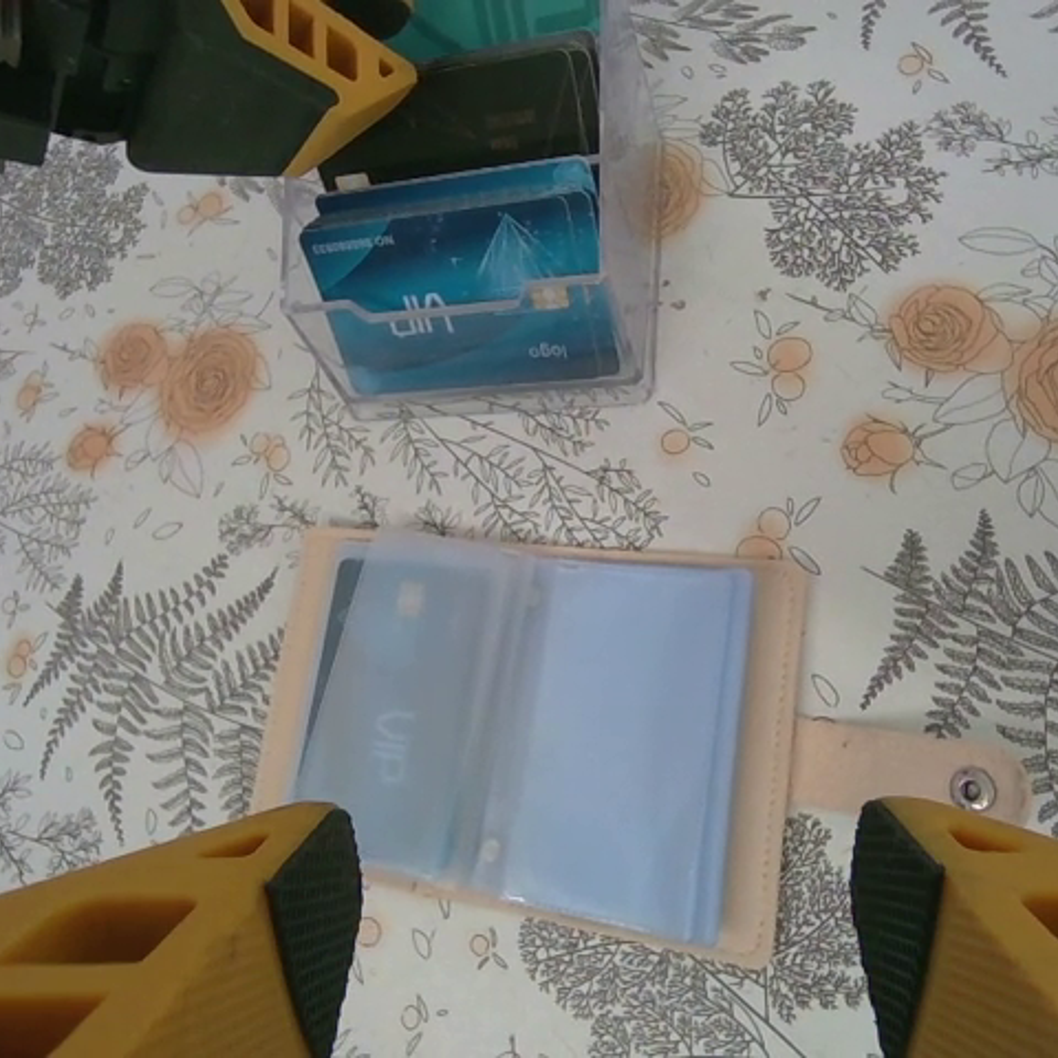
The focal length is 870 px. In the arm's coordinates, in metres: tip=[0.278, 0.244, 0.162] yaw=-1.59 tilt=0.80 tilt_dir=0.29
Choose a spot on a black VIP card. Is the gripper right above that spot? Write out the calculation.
Black VIP card: at (479, 111)
Where the gripper would land: (774, 807)
Gap right in the picture ≈ -0.063 m
Gap up in the picture ≈ 0.187 m
Picture right, in the arm's axes = (cos(yaw), sin(yaw)) = (cos(-1.59), sin(-1.59)) = (-0.019, -1.000)
Picture up, in the arm's axes = (-sin(yaw), cos(yaw)) = (1.000, -0.019)
Move = gap right * picture right + gap up * picture up = -0.063 * (-0.019, -1.000) + 0.187 * (1.000, -0.019) = (0.188, 0.059) m
Target = tip + move = (0.278, 0.244) + (0.188, 0.059) = (0.466, 0.303) m
Length of the move = sqrt(0.188^2 + 0.059^2) = 0.197 m
Lined up (within 0.02 m)? 0.197 >= 0.02, so no
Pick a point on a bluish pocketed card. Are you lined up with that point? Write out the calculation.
Bluish pocketed card: at (411, 263)
Where the gripper would land: (774, 807)
Gap right in the picture ≈ -0.090 m
Gap up in the picture ≈ 0.152 m
Picture right, in the arm's axes = (cos(yaw), sin(yaw)) = (cos(-1.59), sin(-1.59)) = (-0.019, -1.000)
Picture up, in the arm's axes = (-sin(yaw), cos(yaw)) = (1.000, -0.019)
Move = gap right * picture right + gap up * picture up = -0.090 * (-0.019, -1.000) + 0.152 * (1.000, -0.019) = (0.154, 0.087) m
Target = tip + move = (0.278, 0.244) + (0.154, 0.087) = (0.432, 0.331) m
Length of the move = sqrt(0.154^2 + 0.087^2) = 0.177 m
Lined up (within 0.02 m)? 0.177 >= 0.02, so no
